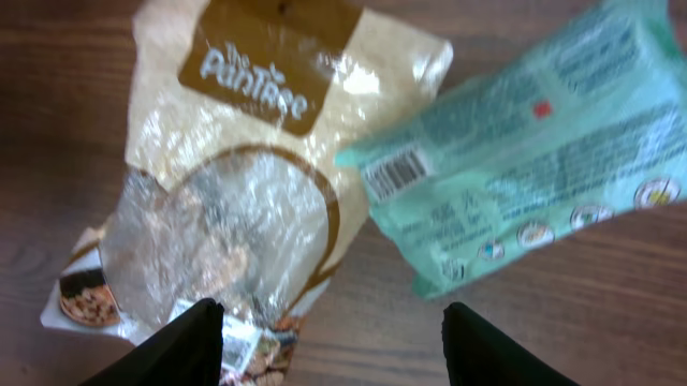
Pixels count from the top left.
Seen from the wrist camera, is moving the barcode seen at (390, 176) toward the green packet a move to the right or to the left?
Right
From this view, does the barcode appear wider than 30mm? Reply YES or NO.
NO
